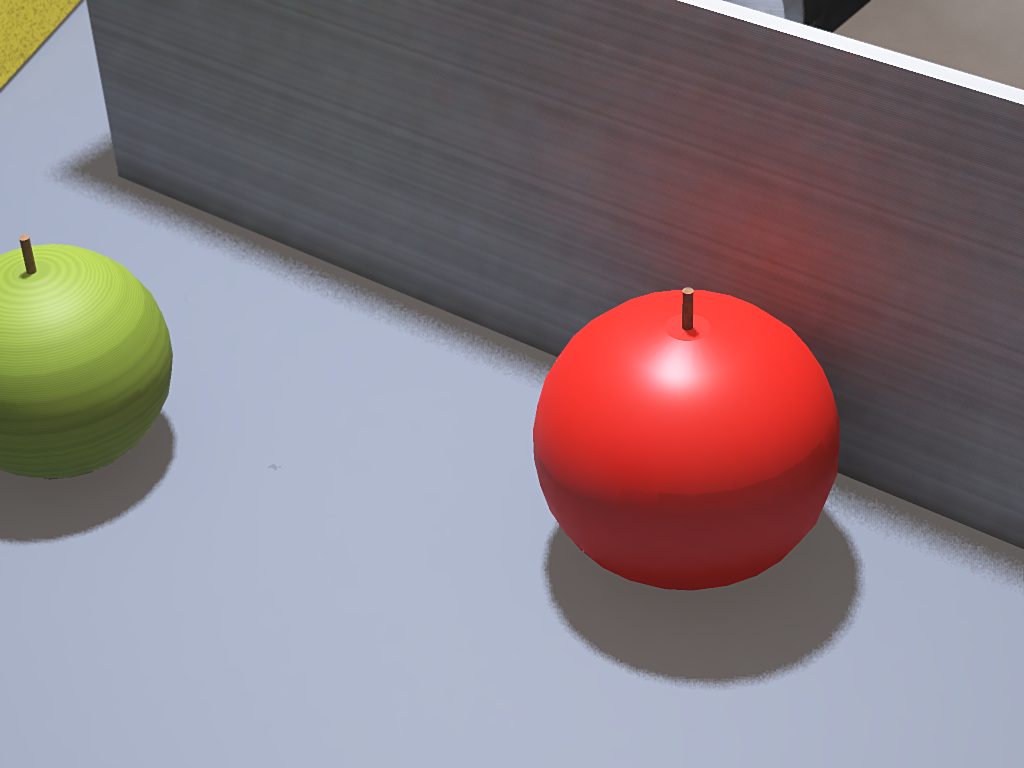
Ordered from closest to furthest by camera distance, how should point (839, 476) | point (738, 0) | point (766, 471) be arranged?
point (766, 471) < point (839, 476) < point (738, 0)

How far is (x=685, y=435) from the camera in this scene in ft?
1.51

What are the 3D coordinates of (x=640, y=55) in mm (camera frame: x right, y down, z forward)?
(31, -78, 501)

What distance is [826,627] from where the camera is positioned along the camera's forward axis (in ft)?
1.62

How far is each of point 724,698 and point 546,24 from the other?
0.17 meters

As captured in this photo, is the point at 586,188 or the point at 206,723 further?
the point at 586,188

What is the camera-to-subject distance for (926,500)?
522 mm

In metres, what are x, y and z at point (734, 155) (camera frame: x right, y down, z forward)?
(0.053, -0.054, 0.500)

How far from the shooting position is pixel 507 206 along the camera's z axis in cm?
55.8

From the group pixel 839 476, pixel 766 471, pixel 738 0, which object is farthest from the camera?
pixel 738 0

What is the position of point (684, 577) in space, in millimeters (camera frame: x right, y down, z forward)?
(39, 44, 478)

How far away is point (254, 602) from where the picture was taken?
50.7cm

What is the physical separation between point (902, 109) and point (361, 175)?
17.8cm

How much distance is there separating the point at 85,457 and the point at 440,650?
10.5 centimetres

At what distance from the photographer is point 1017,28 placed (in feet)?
2.31

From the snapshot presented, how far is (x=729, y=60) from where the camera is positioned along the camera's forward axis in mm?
486

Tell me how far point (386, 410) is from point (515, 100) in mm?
91

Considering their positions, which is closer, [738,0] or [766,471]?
[766,471]

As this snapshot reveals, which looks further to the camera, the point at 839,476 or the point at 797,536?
the point at 839,476

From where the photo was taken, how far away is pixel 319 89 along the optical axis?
0.58 m

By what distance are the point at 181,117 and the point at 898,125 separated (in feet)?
0.80

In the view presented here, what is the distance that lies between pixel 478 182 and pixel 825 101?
11.7 cm

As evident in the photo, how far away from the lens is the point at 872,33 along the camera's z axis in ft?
2.31
